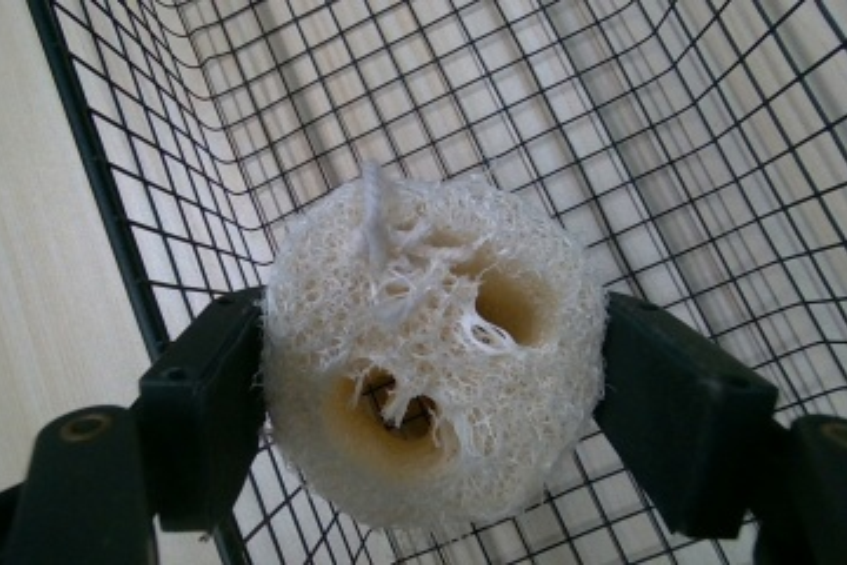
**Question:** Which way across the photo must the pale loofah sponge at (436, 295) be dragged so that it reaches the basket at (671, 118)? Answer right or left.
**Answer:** right

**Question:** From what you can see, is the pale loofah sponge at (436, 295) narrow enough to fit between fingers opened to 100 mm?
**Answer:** yep

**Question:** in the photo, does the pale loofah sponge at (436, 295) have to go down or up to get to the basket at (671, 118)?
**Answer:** up

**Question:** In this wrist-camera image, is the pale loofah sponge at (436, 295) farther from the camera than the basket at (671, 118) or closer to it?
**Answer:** closer

